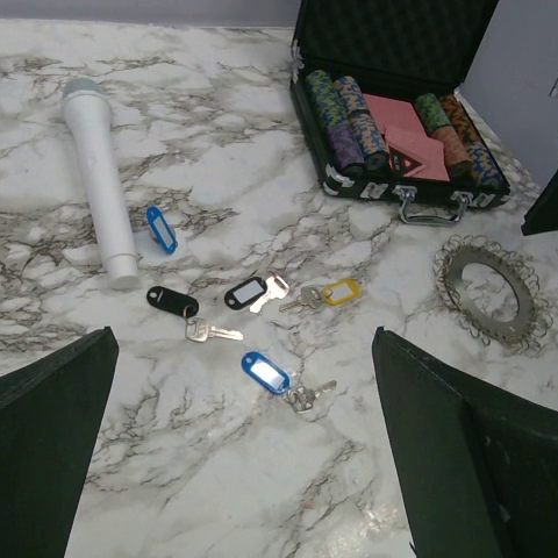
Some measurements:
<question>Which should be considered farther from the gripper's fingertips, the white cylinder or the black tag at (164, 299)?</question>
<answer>The white cylinder</answer>
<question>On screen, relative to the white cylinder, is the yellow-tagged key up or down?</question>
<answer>Down</answer>
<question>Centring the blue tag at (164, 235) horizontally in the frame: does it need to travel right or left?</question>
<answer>Right</answer>
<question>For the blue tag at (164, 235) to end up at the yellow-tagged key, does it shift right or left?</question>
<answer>Right</answer>
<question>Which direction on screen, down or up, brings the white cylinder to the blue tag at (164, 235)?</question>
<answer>Down</answer>
